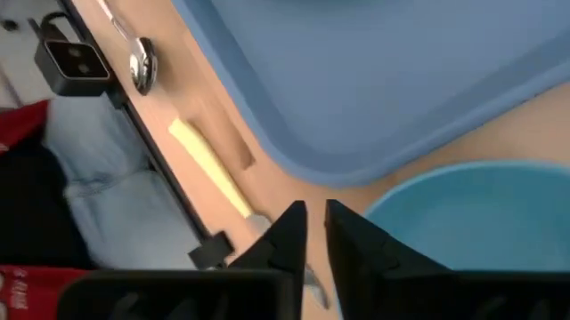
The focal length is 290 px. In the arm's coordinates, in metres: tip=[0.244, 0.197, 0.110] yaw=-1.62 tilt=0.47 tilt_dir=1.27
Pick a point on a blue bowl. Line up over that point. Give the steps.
Blue bowl: pixel (479, 212)
Where the gripper would land: (366, 157)
Gap right in the image ≈ 0.071 m
Gap up in the image ≈ -0.032 m
Image right, in the arm's axes = (cos(yaw), sin(yaw)) = (cos(-1.62), sin(-1.62)) = (-0.049, -0.999)
Image up, in the arm's axes = (-sin(yaw), cos(yaw)) = (0.999, -0.049)
Move = gap right × image right + gap up × image up = 0.071 × (-0.049, -0.999) + (-0.032) × (0.999, -0.049) = (-0.035, -0.069) m
Target = tip + move = (0.244, 0.197) + (-0.035, -0.069) = (0.209, 0.128) m
Length of the move = √((-0.035)² + (-0.069)²) = 0.077 m
Already lined up (within 0.02 m)? 0.077 ≥ 0.02, so no
